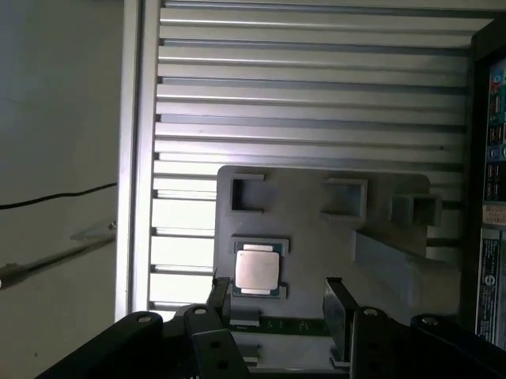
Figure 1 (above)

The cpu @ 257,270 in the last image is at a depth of 30.6cm.
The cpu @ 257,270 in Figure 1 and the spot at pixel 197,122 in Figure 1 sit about 16.2cm from each other.
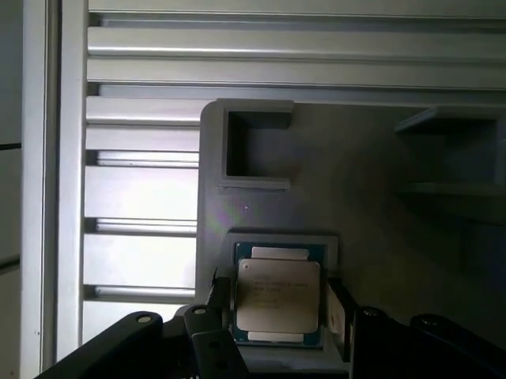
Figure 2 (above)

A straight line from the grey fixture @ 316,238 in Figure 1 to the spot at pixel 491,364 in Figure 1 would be 23.8cm long.
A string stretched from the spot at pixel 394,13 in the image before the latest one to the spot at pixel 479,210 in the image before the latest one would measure 21.6cm.
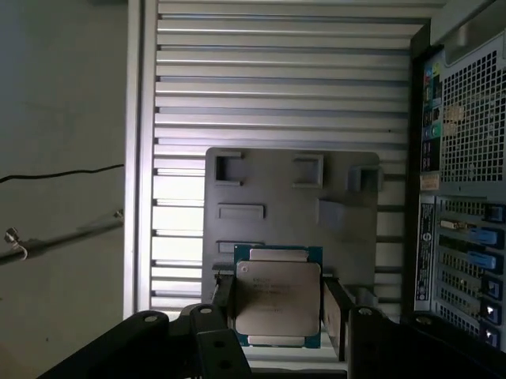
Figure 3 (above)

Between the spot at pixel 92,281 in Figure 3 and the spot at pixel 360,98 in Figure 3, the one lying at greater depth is the spot at pixel 92,281 in Figure 3.
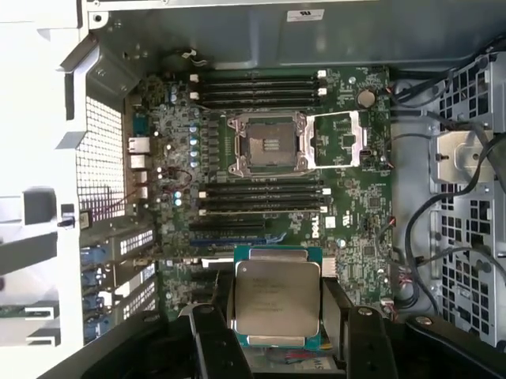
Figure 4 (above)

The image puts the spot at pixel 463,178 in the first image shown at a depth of 32.1cm.
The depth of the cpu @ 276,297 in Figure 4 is 15.8cm.
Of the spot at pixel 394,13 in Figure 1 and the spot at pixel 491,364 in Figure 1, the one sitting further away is the spot at pixel 394,13 in Figure 1.
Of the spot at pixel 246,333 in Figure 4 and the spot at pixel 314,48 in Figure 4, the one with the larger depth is the spot at pixel 314,48 in Figure 4.
